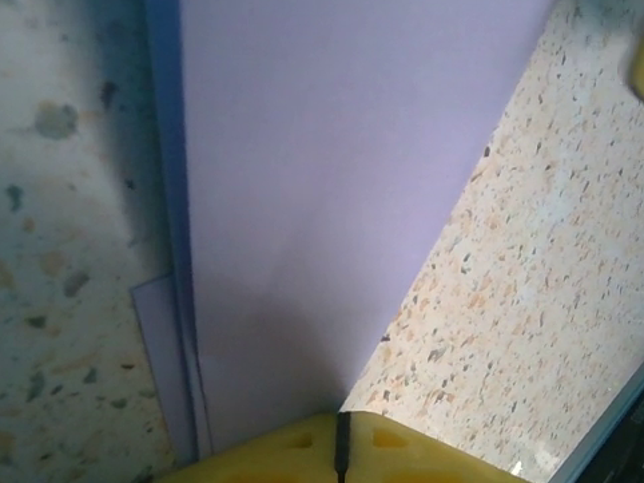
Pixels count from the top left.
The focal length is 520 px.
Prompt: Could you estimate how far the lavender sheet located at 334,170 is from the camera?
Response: 2.4 in

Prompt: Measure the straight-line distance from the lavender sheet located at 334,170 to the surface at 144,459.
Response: 1.7 in

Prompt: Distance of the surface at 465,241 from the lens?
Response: 4.2 in

